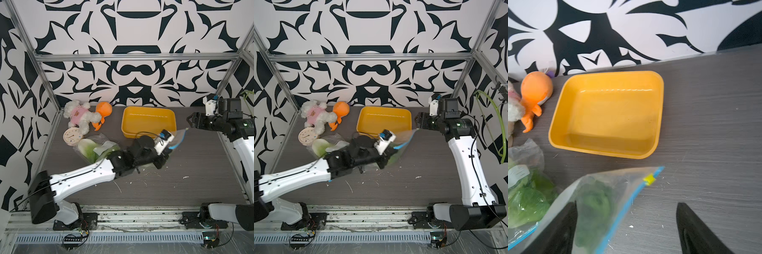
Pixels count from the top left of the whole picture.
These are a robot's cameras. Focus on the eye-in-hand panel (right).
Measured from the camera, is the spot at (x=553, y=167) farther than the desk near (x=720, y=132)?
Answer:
yes
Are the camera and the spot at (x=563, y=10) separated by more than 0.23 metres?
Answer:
yes
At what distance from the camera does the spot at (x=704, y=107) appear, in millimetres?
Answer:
about 422 millimetres
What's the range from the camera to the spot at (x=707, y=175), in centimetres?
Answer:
about 36.3 centimetres
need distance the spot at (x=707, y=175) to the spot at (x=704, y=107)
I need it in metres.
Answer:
about 0.179 metres
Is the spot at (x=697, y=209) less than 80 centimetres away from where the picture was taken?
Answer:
yes
